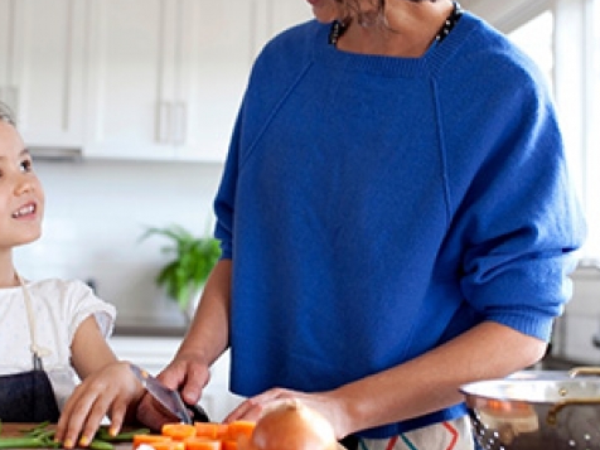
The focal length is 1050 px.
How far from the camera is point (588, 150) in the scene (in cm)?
365

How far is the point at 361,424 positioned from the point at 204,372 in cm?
27

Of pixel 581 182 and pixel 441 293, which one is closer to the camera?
pixel 441 293

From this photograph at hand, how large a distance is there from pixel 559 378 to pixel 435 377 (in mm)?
154

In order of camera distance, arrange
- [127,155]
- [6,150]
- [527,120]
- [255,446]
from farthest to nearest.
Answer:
1. [127,155]
2. [6,150]
3. [527,120]
4. [255,446]

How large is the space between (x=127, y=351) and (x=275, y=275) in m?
2.84

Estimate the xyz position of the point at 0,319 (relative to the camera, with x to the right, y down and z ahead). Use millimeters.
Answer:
(-437, 138, 1505)

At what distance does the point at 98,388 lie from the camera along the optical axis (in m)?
1.13

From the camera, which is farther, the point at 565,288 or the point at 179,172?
the point at 179,172

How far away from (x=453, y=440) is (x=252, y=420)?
354 millimetres

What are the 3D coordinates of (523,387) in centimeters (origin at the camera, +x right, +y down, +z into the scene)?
(23, 17, 112)

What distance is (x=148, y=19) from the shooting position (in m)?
4.57

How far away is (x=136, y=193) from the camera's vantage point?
4795 millimetres

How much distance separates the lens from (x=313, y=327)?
1.32 m

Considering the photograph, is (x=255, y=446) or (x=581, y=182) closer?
(x=255, y=446)

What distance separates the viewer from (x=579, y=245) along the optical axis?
1.22m

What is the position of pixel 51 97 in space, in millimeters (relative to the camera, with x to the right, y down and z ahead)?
(-1084, -554, 4479)

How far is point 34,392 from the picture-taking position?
1.41 m

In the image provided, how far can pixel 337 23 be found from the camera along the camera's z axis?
4.56 ft

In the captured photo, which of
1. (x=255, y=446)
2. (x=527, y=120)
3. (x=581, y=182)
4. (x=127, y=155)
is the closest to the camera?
(x=255, y=446)

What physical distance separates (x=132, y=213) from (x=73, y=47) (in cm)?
81

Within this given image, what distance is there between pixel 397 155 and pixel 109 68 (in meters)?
3.45

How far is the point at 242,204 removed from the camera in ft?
4.59
